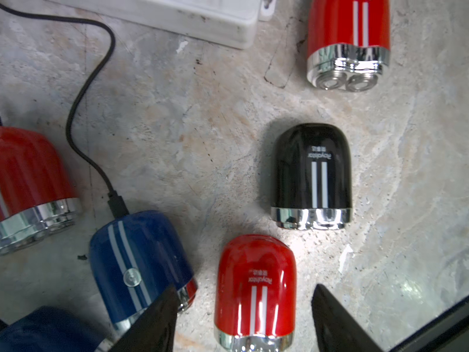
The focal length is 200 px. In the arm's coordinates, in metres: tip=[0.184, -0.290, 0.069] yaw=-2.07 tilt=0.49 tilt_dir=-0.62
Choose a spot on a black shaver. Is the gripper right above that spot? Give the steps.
Black shaver: pixel (312, 176)
Spot straight below the gripper: (241, 265)
Offset right in the image ~ 0.046 m
Offset up in the image ~ 0.052 m
Image right, in the arm's axes = (cos(yaw), sin(yaw)) = (cos(-2.07), sin(-2.07)) = (-0.479, -0.878)
Image up, in the arm's axes = (-sin(yaw), cos(yaw)) = (0.878, -0.479)
Move = offset right * image right + offset up * image up = 0.046 * (-0.479, -0.878) + 0.052 * (0.878, -0.479) = (0.024, -0.065) m
Goal = tip + move = (0.184, -0.290) + (0.024, -0.065) = (0.208, -0.355) m
Distance to move = sqrt(0.024**2 + (-0.065)**2) = 0.069 m
Lined up (within 0.02 m)? 0.069 >= 0.02, so no
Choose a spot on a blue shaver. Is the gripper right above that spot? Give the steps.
Blue shaver: pixel (141, 265)
Spot straight below the gripper: (241, 265)
Offset right in the image ~ -0.061 m
Offset up in the image ~ 0.002 m
Image right, in the arm's axes = (cos(yaw), sin(yaw)) = (cos(-2.07), sin(-2.07)) = (-0.479, -0.878)
Image up, in the arm's axes = (-sin(yaw), cos(yaw)) = (0.878, -0.479)
Move = offset right * image right + offset up * image up = -0.061 * (-0.479, -0.878) + 0.002 * (0.878, -0.479) = (0.031, 0.053) m
Goal = tip + move = (0.184, -0.290) + (0.031, 0.053) = (0.215, -0.237) m
Distance to move = sqrt(0.031**2 + 0.053**2) = 0.061 m
Lined up (within 0.02 m)? 0.061 >= 0.02, so no
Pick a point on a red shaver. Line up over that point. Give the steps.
Red shaver: pixel (15, 186)
Spot straight below the gripper: (241, 265)
Offset right in the image ~ -0.132 m
Offset up in the image ~ 0.049 m
Image right, in the arm's axes = (cos(yaw), sin(yaw)) = (cos(-2.07), sin(-2.07)) = (-0.479, -0.878)
Image up, in the arm's axes = (-sin(yaw), cos(yaw)) = (0.878, -0.479)
Move = offset right * image right + offset up * image up = -0.132 * (-0.479, -0.878) + 0.049 * (0.878, -0.479) = (0.106, 0.092) m
Goal = tip + move = (0.184, -0.290) + (0.106, 0.092) = (0.290, -0.198) m
Distance to move = sqrt(0.106**2 + 0.092**2) = 0.140 m
Lined up already (within 0.02 m)? 0.140 >= 0.02, so no
